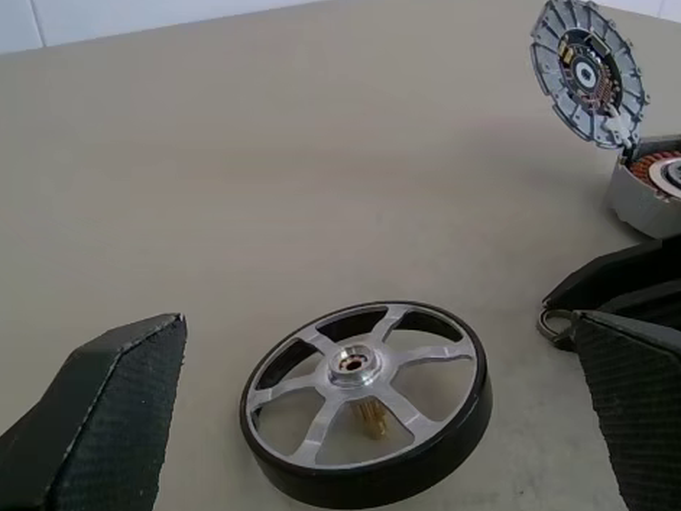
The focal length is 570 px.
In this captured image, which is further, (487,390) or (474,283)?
(474,283)

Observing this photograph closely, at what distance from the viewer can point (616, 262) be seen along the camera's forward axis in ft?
0.76

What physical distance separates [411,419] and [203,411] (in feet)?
0.26

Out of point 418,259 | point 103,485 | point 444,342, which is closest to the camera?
point 103,485

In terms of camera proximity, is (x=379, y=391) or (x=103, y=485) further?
(x=379, y=391)

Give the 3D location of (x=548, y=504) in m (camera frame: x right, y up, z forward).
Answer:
(0.061, -0.073, 0.167)

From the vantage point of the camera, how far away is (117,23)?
0.62 metres

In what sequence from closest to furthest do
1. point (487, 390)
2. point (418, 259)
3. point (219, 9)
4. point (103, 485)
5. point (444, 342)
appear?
point (103, 485) < point (487, 390) < point (444, 342) < point (418, 259) < point (219, 9)

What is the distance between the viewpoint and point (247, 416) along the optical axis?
6.84 inches

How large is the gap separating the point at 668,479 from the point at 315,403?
127 millimetres

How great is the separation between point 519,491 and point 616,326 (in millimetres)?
99

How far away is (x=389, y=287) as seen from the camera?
9.87 inches

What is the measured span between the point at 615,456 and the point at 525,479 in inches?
3.58

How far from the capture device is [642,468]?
0.267 ft

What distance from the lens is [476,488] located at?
17.2 centimetres

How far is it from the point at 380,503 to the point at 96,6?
615mm

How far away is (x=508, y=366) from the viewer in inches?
8.39

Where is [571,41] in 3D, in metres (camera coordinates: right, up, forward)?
(0.116, 0.108, 0.298)

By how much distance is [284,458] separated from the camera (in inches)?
6.24

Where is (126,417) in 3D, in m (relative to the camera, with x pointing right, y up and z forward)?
(-0.028, -0.021, 0.072)

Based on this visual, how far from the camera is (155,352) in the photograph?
0.279 ft

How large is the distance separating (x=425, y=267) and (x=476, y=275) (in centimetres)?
2.3

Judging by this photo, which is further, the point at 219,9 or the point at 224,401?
the point at 219,9
